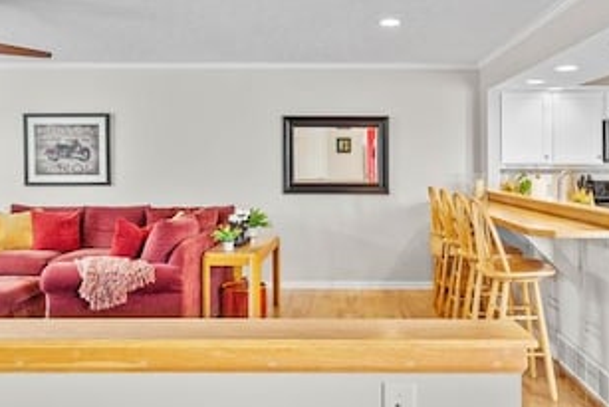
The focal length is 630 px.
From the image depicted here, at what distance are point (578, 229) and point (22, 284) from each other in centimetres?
373

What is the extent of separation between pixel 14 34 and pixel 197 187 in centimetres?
229

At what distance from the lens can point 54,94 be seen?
22.0 ft

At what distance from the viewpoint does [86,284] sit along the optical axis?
441 cm

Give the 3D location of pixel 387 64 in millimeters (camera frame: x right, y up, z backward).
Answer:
(870, 1430, -6311)

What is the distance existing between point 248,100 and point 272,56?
30.5 inches

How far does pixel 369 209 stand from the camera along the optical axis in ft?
21.5

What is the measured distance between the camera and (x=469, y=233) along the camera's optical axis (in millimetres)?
4100

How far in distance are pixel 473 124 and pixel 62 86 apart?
427cm

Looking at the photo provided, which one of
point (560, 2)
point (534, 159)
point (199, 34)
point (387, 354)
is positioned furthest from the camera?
point (534, 159)

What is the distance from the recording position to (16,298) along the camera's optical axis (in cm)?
453

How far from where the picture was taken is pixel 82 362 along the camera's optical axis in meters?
1.40

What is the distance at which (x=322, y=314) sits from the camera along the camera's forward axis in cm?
568

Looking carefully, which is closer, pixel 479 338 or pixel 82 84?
pixel 479 338

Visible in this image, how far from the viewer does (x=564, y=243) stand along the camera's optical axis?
4021mm

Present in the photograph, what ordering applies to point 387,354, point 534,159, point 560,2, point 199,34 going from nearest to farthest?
point 387,354, point 560,2, point 199,34, point 534,159

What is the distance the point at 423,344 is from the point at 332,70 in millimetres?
5407

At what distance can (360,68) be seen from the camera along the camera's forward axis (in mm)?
6414

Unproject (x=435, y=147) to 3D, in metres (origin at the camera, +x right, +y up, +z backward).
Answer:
(1.39, 0.59, -6.45)

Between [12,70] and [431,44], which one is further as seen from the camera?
[12,70]

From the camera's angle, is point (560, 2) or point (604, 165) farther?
point (604, 165)

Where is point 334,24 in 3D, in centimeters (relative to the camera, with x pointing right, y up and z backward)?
(23, 132, -454)

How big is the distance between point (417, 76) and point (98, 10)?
3320mm
